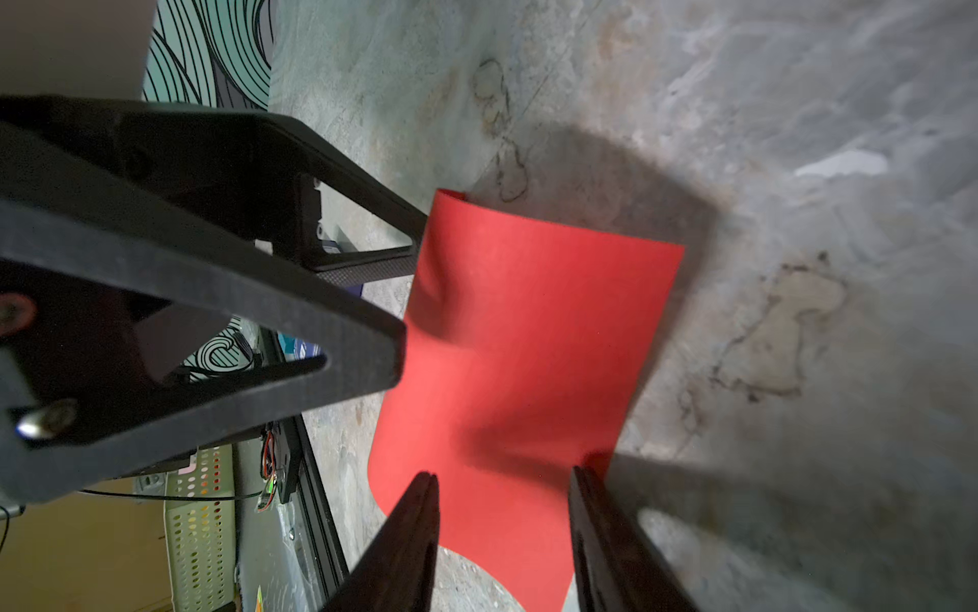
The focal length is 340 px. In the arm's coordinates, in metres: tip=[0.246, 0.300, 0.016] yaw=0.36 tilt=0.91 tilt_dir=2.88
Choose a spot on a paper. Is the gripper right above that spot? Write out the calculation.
Paper: at (528, 328)
Going straight down, the gripper lands at: (520, 487)
Offset right in the image ≈ 0.009 m
Offset up in the image ≈ 0.045 m
Image right, in the arm's axes = (cos(yaw), sin(yaw)) = (cos(0.36), sin(0.36)) = (0.936, 0.352)
Image up, in the arm's axes = (-sin(yaw), cos(yaw)) = (-0.352, 0.936)
Move = offset right * image right + offset up * image up = 0.009 * (0.936, 0.352) + 0.045 * (-0.352, 0.936) = (-0.007, 0.045) m
Goal = tip + move = (0.246, 0.300) + (-0.007, 0.045) = (0.239, 0.345) m
Distance to move = sqrt((-0.007)^2 + 0.045^2) = 0.046 m
Lined up (within 0.02 m)? 0.046 >= 0.02, so no
